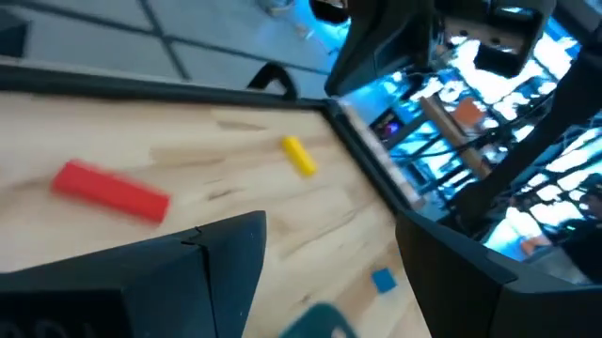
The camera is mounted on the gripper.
(1) If the blue block @ (383,280) stays put and the red block @ (82,181) is nudged sideways toward it, is the red block @ (82,181) nudged left or right?
Options: right | left
Solution: right
(2) If the red block @ (82,181) and the blue block @ (383,280) swapped places, which way would the blue block @ (383,280) have to move across the image, right or left?
Options: left | right
Solution: left
(3) Of the blue block @ (383,280) and the red block @ (82,181), is the blue block @ (383,280) the one that isn't nearer the camera?
Options: yes | no
Solution: yes
